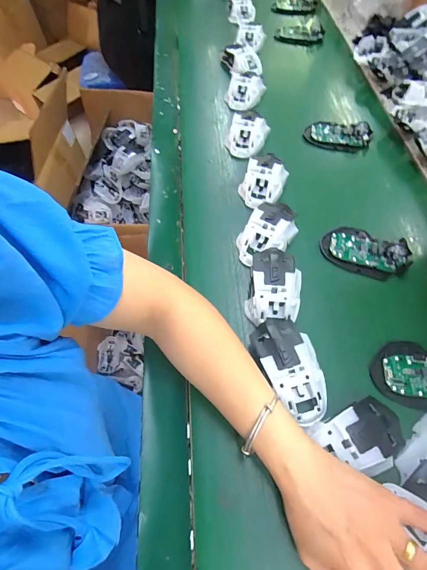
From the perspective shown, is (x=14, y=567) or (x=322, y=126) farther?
(x=322, y=126)

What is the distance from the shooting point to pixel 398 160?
1.970 ft

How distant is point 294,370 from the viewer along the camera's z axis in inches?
13.47

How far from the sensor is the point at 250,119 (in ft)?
1.86

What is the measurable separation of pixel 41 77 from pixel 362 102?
173.1 centimetres

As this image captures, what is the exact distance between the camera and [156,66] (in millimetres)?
707

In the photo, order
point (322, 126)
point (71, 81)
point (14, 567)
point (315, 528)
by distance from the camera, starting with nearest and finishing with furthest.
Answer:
point (14, 567) → point (315, 528) → point (322, 126) → point (71, 81)

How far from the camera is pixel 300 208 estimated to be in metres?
0.83

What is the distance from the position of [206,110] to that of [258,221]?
13.15 inches

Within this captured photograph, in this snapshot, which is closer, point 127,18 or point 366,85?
point 366,85

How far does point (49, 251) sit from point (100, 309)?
74 mm

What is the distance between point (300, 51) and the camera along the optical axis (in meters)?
0.77

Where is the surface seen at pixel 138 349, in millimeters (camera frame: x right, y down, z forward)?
(-244, 210, 1057)

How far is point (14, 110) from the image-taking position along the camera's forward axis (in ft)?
6.08

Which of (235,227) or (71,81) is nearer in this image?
(235,227)

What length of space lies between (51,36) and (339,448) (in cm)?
292.2

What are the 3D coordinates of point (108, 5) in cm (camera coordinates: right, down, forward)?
(-35.6, -94.6, 109.3)

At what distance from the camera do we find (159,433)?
1.158 feet

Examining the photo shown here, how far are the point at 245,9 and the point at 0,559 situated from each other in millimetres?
1061

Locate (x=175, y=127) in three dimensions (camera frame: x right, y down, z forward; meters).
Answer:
(-0.074, -0.305, 0.626)

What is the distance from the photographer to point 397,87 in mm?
616

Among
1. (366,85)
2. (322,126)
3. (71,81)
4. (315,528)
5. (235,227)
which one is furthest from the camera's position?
(71,81)

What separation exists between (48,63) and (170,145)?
1.59 m
